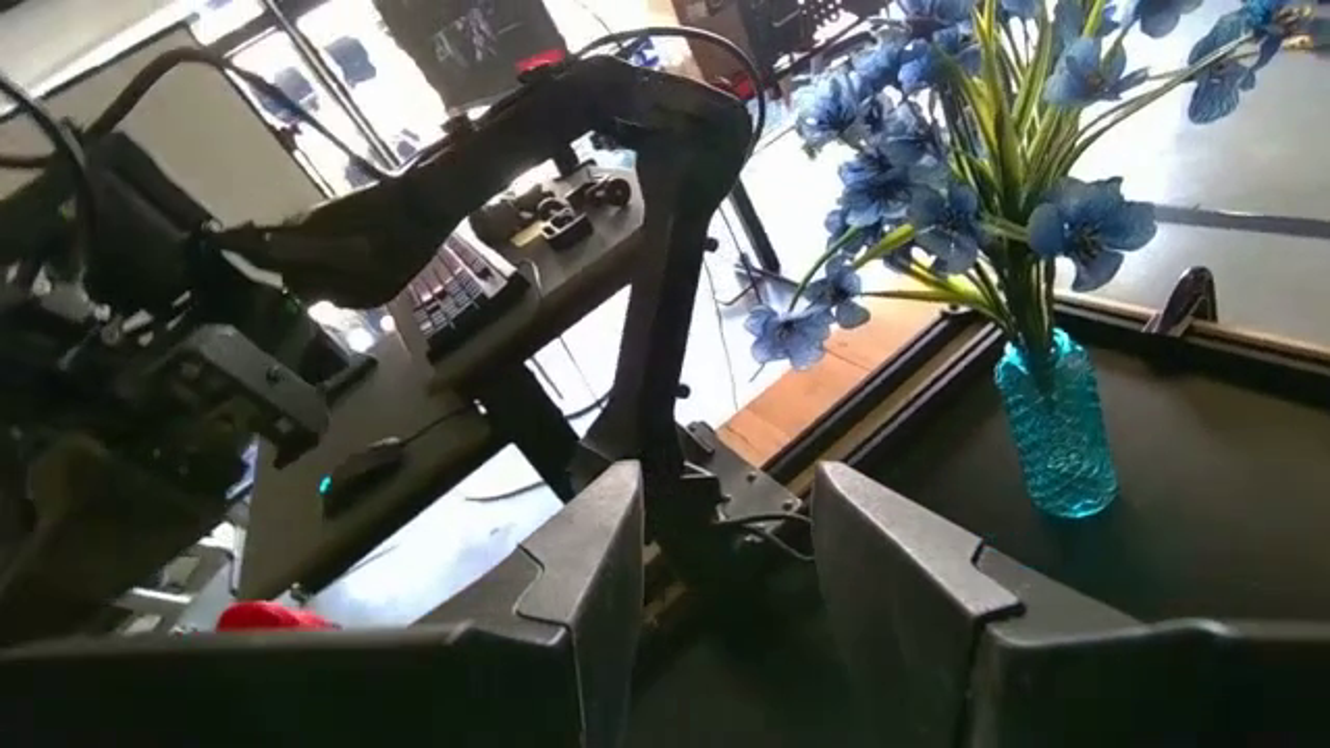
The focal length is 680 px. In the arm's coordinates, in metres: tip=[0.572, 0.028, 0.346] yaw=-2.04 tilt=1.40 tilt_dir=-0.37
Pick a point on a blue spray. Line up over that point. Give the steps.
Blue spray: pixel (998, 169)
Where the gripper would land: below the picture
Gap right in the picture ~ 0.107 m
Gap up in the picture ~ 0.199 m
Picture right, in the arm's axes = (cos(yaw), sin(yaw)) = (cos(-2.04), sin(-2.04)) = (-0.452, -0.892)
Picture up, in the arm's axes = (-sin(yaw), cos(yaw)) = (0.892, -0.452)
Move = gap right * picture right + gap up * picture up = 0.107 * (-0.452, -0.892) + 0.199 * (0.892, -0.452) = (0.129, -0.185) m
New position = tip + move = (0.572, 0.028) + (0.129, -0.185) = (0.701, -0.157) m
Distance to move = sqrt(0.129**2 + (-0.185)**2) = 0.226 m
Already lined up (within 0.02 m)? 0.226 >= 0.02, so no
